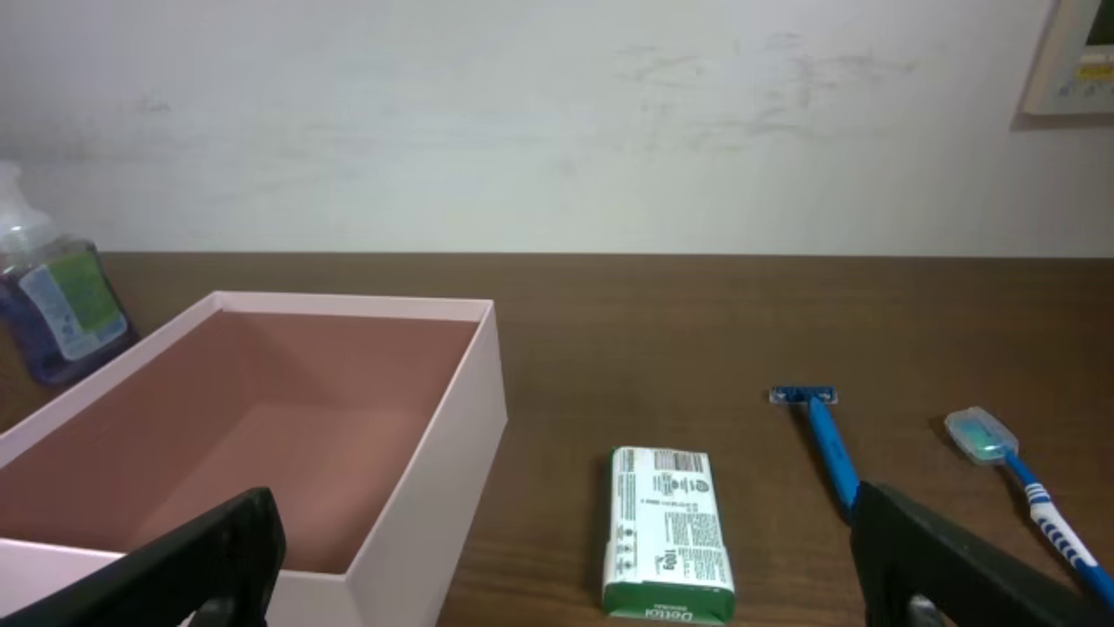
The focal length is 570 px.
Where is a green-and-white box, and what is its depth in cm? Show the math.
Position in the image: (667, 565)
Opposite edges: (610, 531), (721, 539)
Size in pixels = sqrt((721 - 610)^2 + (539 - 531)^2) = 111 px
Real size ≈ 5.1 cm
Distance = focal length * real size / size in pixels = 570 * 5.1 / 111 = 26.2 cm
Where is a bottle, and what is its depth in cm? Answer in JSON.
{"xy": [72, 328], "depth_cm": 45.2}
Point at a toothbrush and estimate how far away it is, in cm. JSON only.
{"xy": [984, 438], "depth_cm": 32.9}
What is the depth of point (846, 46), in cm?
50.3
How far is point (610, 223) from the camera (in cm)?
61.4
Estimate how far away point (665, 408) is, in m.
0.390
